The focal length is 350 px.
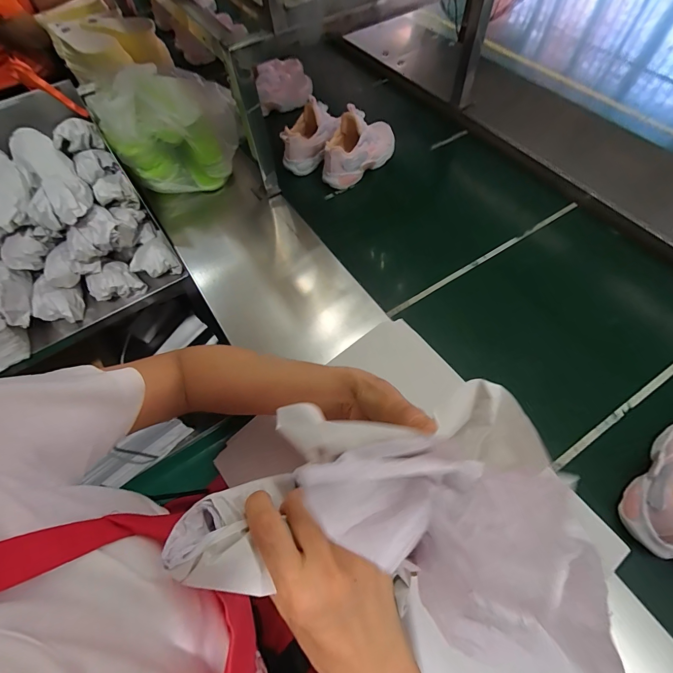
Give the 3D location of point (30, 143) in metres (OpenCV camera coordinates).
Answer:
(-0.574, -0.362, 0.660)

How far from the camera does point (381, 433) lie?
20.9cm

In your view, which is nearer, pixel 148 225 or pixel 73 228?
pixel 73 228

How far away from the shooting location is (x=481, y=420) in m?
0.248

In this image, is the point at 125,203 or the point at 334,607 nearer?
the point at 334,607

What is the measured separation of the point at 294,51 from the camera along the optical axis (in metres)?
0.985

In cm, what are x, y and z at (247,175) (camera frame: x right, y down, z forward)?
(-19.9, -36.0, 78.9)

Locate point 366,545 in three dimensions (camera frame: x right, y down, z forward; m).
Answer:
(0.015, 0.104, 0.176)

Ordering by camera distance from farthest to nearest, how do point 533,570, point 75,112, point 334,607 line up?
point 75,112 → point 334,607 → point 533,570

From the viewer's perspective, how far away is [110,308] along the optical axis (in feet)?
2.238

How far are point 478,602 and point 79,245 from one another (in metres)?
0.706

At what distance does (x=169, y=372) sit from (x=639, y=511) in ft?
1.857

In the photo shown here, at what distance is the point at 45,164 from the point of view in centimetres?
64.9

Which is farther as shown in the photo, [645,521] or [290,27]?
[290,27]

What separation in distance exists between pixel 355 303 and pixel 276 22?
0.905 m

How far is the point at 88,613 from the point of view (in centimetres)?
19.9

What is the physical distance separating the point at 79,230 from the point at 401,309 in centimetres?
56.3

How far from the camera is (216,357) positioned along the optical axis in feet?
1.239

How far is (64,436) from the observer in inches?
9.62

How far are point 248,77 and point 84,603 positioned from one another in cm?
66.7

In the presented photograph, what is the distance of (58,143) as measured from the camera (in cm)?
66.7

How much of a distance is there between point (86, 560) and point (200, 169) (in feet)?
2.420

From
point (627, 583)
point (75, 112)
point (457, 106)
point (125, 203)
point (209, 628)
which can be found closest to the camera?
point (209, 628)
